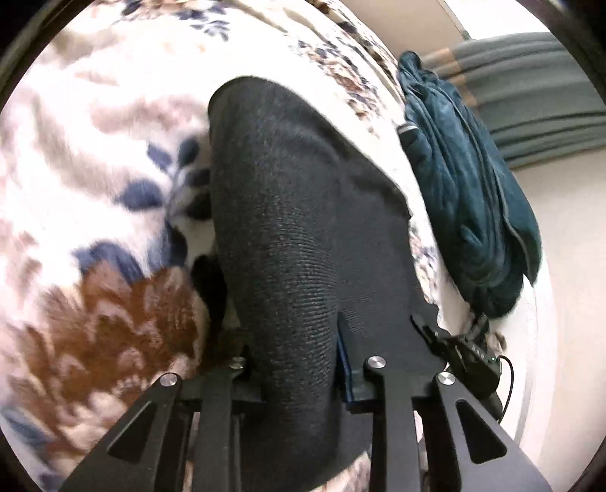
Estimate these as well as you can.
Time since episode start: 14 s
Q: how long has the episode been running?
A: It has been running for 14 s.
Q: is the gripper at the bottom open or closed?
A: The gripper is open, with its jaws spread apart.
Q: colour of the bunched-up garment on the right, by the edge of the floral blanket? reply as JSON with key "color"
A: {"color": "teal"}
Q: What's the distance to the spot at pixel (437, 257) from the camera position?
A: approx. 450 millimeters
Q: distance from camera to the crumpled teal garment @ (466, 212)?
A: approx. 404 millimeters
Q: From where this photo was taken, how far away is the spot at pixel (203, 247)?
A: approx. 120 millimeters
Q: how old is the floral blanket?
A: Can't tell from the photo.
